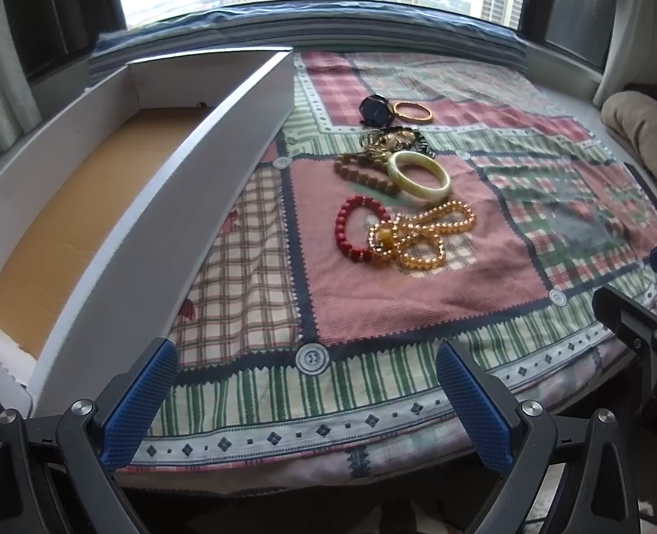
Depth-wise, of the point at <258, 493> and the point at <48, 276>, the nearer is the point at <258, 493>.
The z-distance from the camera to the point at <244, 42> is 21 inches.
The distance from the camera to the point at <505, 46> is 24 inches.
Between the point at <196, 254> and the point at <516, 405>, the greater distance from the camera belongs to the point at <196, 254>.
The z-distance from the camera to the point at <354, 404> is 8 inches.
